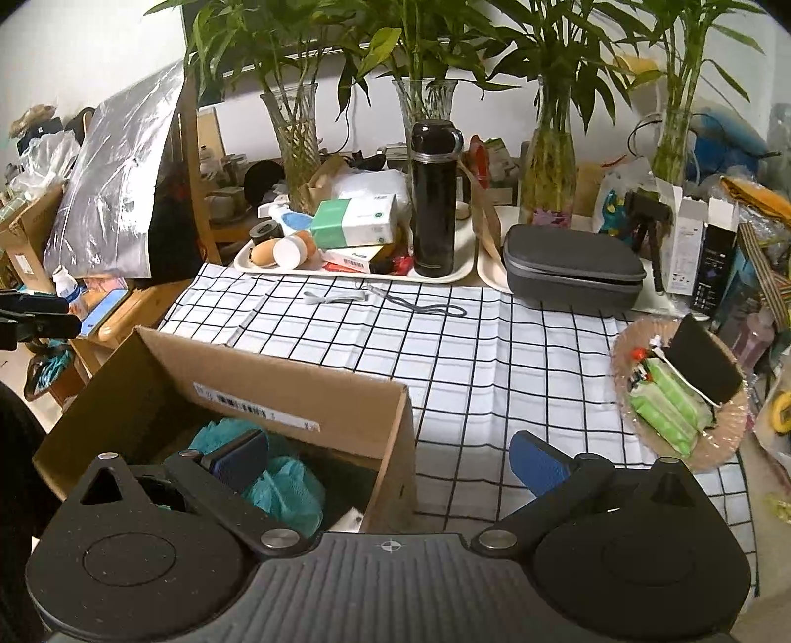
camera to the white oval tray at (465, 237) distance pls 63.8 cm.
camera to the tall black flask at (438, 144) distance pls 42.4 cm.
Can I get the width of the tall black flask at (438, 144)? 6.0 cm.
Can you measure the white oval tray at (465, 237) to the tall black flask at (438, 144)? 23.6 cm.
